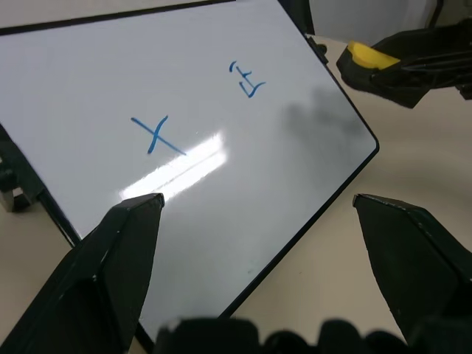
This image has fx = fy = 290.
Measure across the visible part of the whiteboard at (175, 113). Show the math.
Real size ≈ 19.8 cm
Opposite edges: (110, 20), (276, 256)
Size in the image = √((276 - 110)² + (256 - 20)²) = 289 px
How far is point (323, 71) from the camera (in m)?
0.306
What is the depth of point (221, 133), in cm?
20.9
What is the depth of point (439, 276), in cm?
6.3
